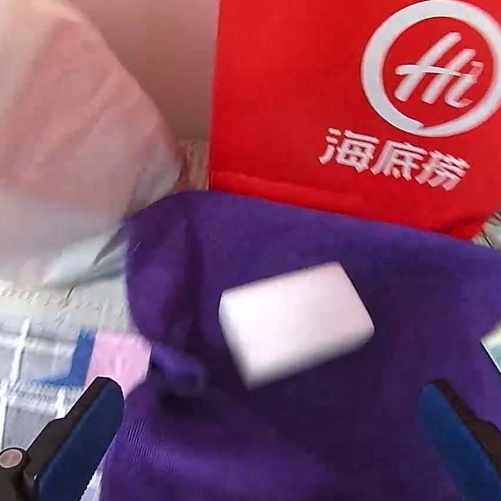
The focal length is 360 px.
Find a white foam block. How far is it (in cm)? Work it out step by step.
Position in the image: (299, 320)
Edges: (227, 343), (360, 298)
Size in the image = √((360 - 227)² + (343 - 298)²) = 140 px
Physical size ≈ 8.3 cm
Depth = focal length · physical size / size in the image = 360 · 8.3 / 140 = 21.3 cm
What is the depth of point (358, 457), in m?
0.192
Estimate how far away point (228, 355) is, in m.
0.206
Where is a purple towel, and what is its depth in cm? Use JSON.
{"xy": [318, 463], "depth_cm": 18.4}
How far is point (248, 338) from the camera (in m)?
0.189
